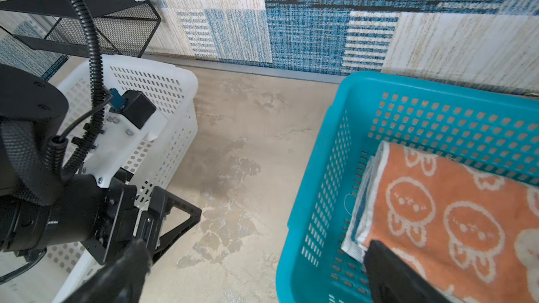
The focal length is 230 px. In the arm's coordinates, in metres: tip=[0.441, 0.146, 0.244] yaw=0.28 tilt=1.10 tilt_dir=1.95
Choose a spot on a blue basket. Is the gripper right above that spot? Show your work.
Blue basket: pixel (515, 136)
Where the gripper would land: (281, 279)
Gap right in the picture ≈ 0.262 m
Gap up in the picture ≈ 0.120 m
Picture right, in the arm's axes = (cos(yaw), sin(yaw)) = (cos(0.28), sin(0.28)) = (0.961, 0.276)
Picture up, in the arm's axes = (-sin(yaw), cos(yaw)) = (-0.276, 0.961)
Move = gap right × picture right + gap up × picture up = 0.262 × (0.961, 0.276) + 0.120 × (-0.276, 0.961) = (0.219, 0.188) m
Goal = tip + move = (0.441, 0.146) + (0.219, 0.188) = (0.660, 0.334) m
Distance to move = √(0.219² + 0.188²) = 0.289 m
Lined up (within 0.02 m)? 0.289 ≥ 0.02, so no
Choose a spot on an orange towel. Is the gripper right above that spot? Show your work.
Orange towel: pixel (486, 234)
Where the gripper would land: (281, 279)
Gap right in the picture ≈ 0.205 m
Gap up in the picture ≈ 0.036 m
Picture right, in the arm's axes = (cos(yaw), sin(yaw)) = (cos(0.28), sin(0.28)) = (0.961, 0.276)
Picture up, in the arm's axes = (-sin(yaw), cos(yaw)) = (-0.276, 0.961)
Move = gap right × picture right + gap up × picture up = 0.205 × (0.961, 0.276) + 0.036 × (-0.276, 0.961) = (0.187, 0.091) m
Goal = tip + move = (0.441, 0.146) + (0.187, 0.091) = (0.628, 0.237) m
Distance to move = √(0.187² + 0.091²) = 0.208 m
Lined up (within 0.02 m)? 0.208 ≥ 0.02, so no
